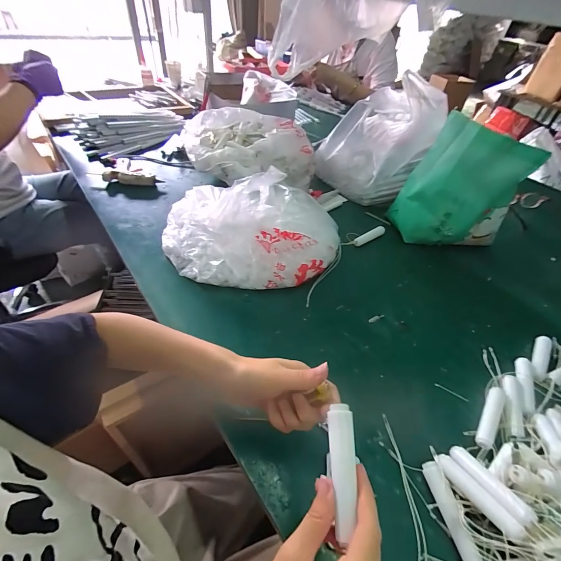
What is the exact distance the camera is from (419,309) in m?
0.541

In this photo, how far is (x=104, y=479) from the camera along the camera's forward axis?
437 mm

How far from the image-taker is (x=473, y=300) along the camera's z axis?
565 millimetres

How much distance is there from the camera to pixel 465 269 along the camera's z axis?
63.0 centimetres

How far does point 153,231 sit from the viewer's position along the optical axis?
0.632 m

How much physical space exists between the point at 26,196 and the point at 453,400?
125.4cm

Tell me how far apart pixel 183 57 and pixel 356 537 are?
2.192 m

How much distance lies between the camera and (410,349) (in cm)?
47.5

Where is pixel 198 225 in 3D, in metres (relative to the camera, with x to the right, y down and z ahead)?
(-0.152, -0.103, 0.564)

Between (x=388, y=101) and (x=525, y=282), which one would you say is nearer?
(x=525, y=282)

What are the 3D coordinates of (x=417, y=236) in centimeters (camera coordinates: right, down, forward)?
(29.8, -9.6, 65.8)

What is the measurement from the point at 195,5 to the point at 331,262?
1.518 metres

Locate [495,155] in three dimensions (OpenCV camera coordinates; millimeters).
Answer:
(359, -209, 504)

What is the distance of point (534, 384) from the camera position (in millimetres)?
434

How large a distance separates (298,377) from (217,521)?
446mm

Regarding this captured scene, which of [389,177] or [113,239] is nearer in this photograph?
[113,239]

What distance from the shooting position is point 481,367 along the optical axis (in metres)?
0.455

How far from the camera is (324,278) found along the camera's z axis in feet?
1.863

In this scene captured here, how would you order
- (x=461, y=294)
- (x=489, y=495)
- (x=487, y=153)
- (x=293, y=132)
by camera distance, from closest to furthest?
(x=489, y=495)
(x=487, y=153)
(x=461, y=294)
(x=293, y=132)

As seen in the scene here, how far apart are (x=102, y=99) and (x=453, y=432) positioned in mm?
1441

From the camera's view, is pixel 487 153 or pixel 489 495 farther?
pixel 487 153

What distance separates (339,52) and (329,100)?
202mm

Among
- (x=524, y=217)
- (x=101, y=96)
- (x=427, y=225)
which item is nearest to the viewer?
(x=427, y=225)
